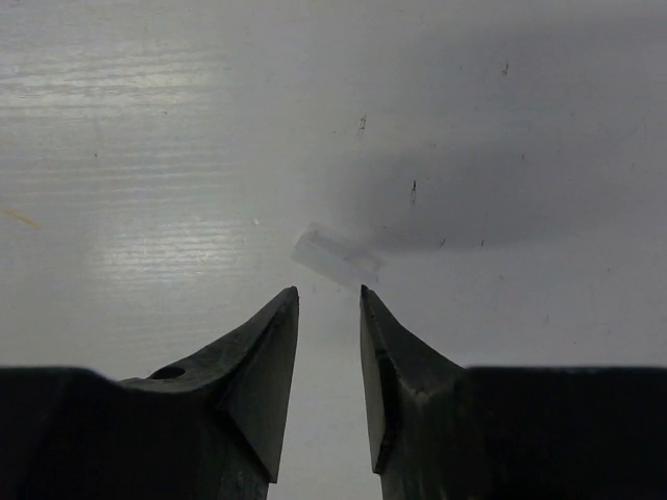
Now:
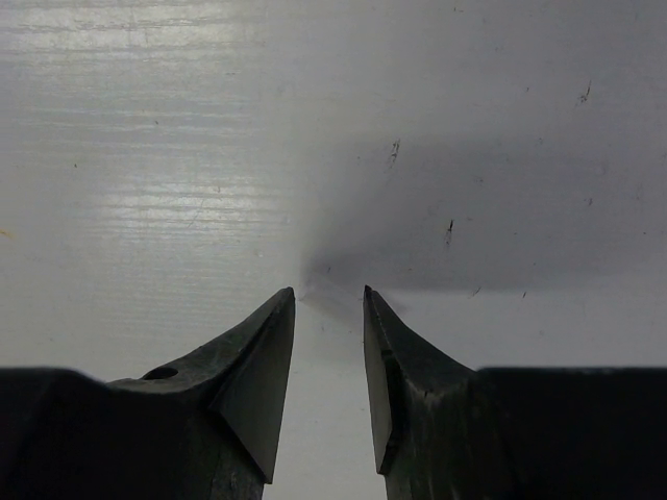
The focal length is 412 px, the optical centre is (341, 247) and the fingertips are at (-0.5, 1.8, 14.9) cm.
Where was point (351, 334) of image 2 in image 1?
[339, 293]
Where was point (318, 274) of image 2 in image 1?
[307, 237]
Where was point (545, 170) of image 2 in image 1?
[484, 132]
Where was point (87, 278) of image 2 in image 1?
[101, 260]
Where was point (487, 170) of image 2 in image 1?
[437, 136]
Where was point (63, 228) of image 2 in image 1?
[81, 214]
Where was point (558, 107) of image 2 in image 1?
[486, 81]
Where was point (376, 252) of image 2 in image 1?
[355, 213]
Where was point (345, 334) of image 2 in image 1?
[334, 294]
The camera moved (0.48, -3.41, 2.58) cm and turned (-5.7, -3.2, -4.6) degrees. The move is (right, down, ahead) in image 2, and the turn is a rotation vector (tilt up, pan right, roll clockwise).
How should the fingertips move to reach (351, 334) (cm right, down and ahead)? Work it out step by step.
Same point in image 1: (339, 293)
Lens distortion: small
Corrected for the turn = (339, 293) rotated by (5.7, 3.2, 4.6) degrees = (360, 252)
Parallax in y = 252 - 334 = -82 px
Pixels from centre = 252 - 247 = 5 px
Depth = (focal length × move down - pixels from centre × move ahead) / parallax = (412 × (-3.41) - 5 × 2.58) / (-82) = (-1404.92 - 12.9) / (-82) = -1417.82 / (-82) = 17.3 cm
Right of the camera = (x - centre x) × depth / focal length = (351 - 341) × 17.3 / 412 = 0.4 cm
Down from the camera = (y - centre y) × depth / focal length = (334 - 247) × 17.3 / 412 = 3.7 cm
Offset = (right, down, depth) - fingertips = (0.4, 3.7, 17.3) - (-0.5, 1.8, 14.9) = (0.9, 1.9, 2.4) cm
Would closing now pinch that exact spot? no
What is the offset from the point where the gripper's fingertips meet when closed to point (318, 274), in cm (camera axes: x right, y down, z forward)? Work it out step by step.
Same point in image 1: (307, 237)
Lens distortion: small
Corrected for the turn = (307, 237) rotated by (5.7, 3.2, 4.6) degrees = (332, 194)
Parallax in y = 194 - 274 = -80 px
Pixels from centre = 194 - 247 = -53 px
Depth = (focal length × move down - pixels from centre × move ahead) / parallax = (412 × (-3.41) - (-53) × 2.58) / (-80) = (-1404.92 - (-136.74)) / (-80) = -1268.18 / (-80) = 15.9 cm
Right of the camera = (x - centre x) × depth / focal length = (318 - 341) × 15.9 / 412 = -0.9 cm
Down from the camera = (y - centre y) × depth / focal length = (274 - 247) × 15.9 / 412 = 1.0 cm
Offset = (right, down, depth) - fingertips = (-0.9, 1.0, 15.9) - (-0.5, 1.8, 14.9) = (-0.4, -0.8, 1.0) cm
Would closing now pinch that exact spot? maybe
